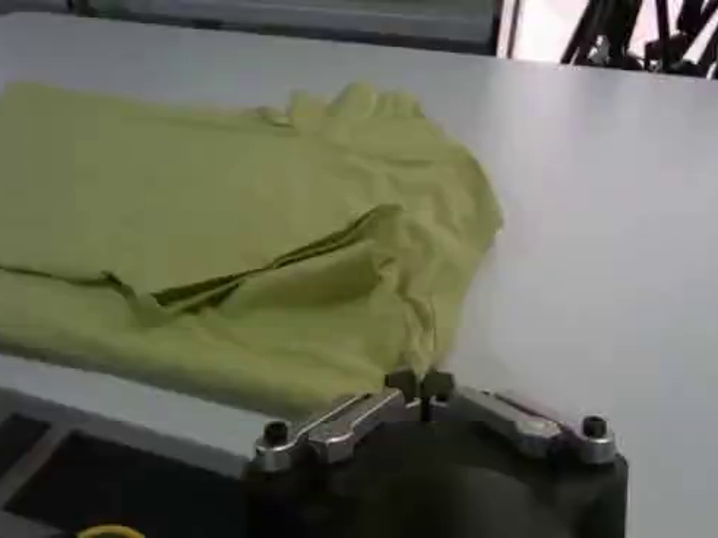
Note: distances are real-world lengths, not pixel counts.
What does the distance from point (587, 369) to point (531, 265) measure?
0.084 metres

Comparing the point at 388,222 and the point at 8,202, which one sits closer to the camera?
the point at 388,222

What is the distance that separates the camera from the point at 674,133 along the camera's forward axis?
0.440 m

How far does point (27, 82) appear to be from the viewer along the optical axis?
0.546 meters

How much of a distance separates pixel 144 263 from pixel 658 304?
0.313 meters

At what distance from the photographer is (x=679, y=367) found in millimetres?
233

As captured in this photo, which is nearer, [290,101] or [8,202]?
[8,202]

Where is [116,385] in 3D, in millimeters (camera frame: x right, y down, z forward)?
(-118, 57, 248)

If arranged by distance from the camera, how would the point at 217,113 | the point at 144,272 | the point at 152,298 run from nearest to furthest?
the point at 152,298 < the point at 144,272 < the point at 217,113

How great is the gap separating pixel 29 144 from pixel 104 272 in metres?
0.227

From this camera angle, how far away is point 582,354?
24.4cm

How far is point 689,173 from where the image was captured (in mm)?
383

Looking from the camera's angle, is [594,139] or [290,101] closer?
[594,139]

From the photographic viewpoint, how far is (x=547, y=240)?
0.320 meters

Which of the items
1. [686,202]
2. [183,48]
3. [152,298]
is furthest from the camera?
[183,48]

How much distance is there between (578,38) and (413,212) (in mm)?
1129

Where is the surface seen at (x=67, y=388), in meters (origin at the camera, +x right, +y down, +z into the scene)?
(-0.141, 0.058, 0.248)

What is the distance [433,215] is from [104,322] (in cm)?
21.2

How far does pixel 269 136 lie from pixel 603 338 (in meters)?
0.324

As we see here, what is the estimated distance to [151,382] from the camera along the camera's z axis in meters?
0.253

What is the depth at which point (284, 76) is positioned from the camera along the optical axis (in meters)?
0.577

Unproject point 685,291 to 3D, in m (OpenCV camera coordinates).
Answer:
(0.199, 0.014, 0.276)

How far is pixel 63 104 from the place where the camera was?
0.512 meters
